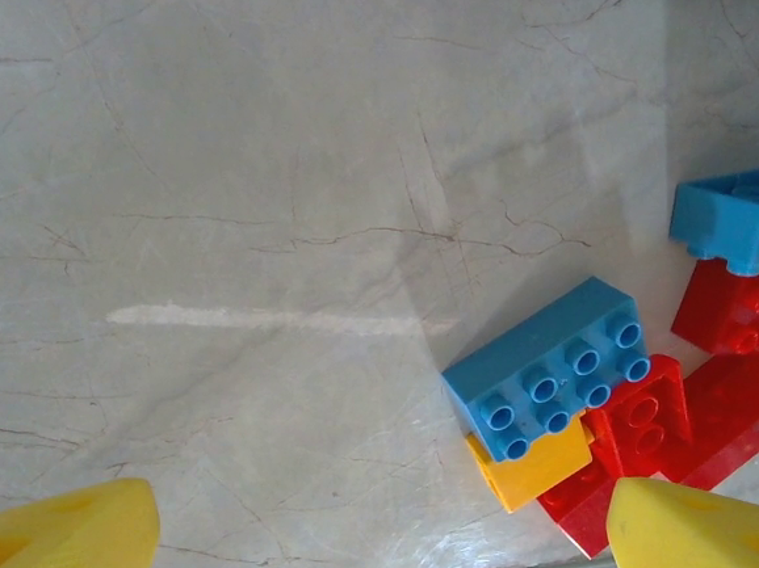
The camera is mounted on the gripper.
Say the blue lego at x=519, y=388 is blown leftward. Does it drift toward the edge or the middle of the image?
the middle
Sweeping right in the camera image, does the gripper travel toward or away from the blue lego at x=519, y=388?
toward
